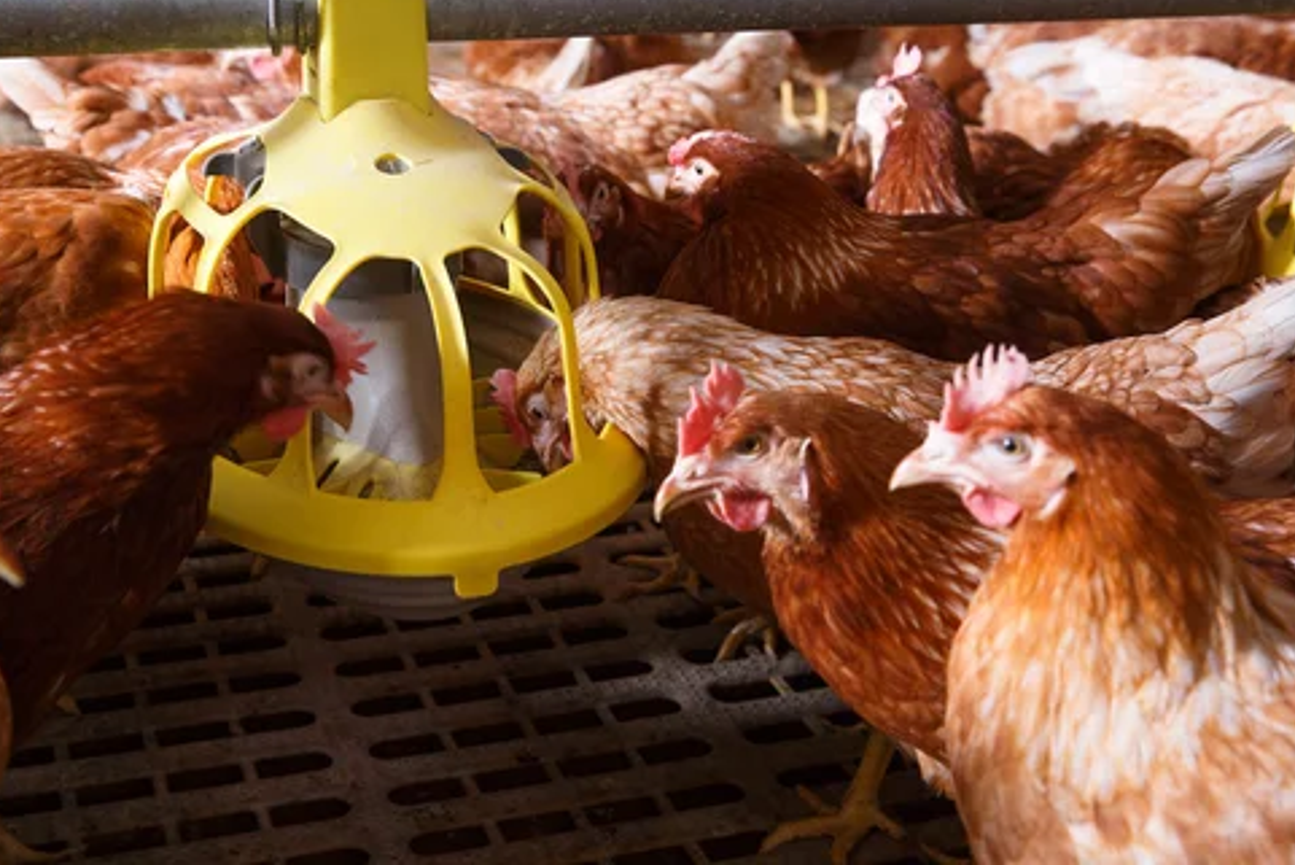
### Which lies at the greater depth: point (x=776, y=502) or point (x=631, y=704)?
Point (x=631, y=704).

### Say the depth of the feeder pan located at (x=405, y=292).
5.1 ft.

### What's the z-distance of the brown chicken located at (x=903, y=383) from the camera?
5.2 ft.

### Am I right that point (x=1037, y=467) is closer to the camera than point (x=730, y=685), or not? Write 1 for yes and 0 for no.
1

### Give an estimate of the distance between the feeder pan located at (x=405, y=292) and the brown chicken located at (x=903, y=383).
1.1 ft.

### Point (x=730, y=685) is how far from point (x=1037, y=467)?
1.6 ft.

